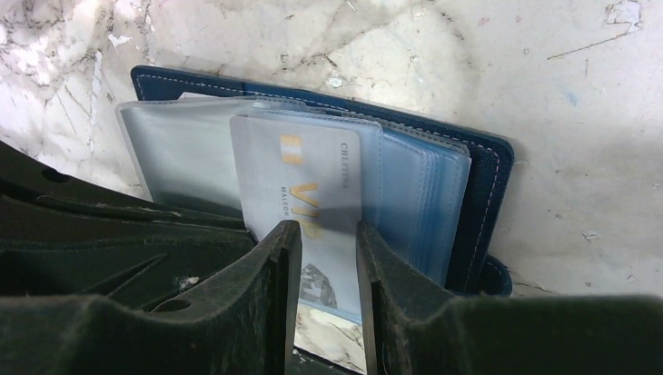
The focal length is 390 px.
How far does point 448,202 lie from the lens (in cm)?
12.2

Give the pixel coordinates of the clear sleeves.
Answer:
(181, 152)

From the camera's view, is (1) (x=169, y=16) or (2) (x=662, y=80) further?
(1) (x=169, y=16)

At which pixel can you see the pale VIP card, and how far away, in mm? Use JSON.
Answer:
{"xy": [319, 169], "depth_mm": 144}

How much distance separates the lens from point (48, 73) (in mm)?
256

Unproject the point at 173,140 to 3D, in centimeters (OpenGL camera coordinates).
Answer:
(-6.6, 2.0, -16.5)

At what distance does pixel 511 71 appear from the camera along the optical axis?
0.104m

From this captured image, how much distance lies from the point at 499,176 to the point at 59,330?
109mm

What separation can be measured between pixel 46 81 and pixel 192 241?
0.192m

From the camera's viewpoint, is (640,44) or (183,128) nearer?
(640,44)

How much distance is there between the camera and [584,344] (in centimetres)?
3.1

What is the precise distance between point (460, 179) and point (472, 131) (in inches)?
0.59

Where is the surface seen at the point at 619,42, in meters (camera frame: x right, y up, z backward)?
(0.067, 0.034, -0.089)

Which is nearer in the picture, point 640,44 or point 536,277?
point 640,44

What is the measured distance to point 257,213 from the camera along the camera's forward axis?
16.8cm

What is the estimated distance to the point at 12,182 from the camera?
0.453 ft

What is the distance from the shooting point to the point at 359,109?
0.135 metres

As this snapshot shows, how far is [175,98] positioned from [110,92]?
8.4cm

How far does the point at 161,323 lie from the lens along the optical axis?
0.043 meters
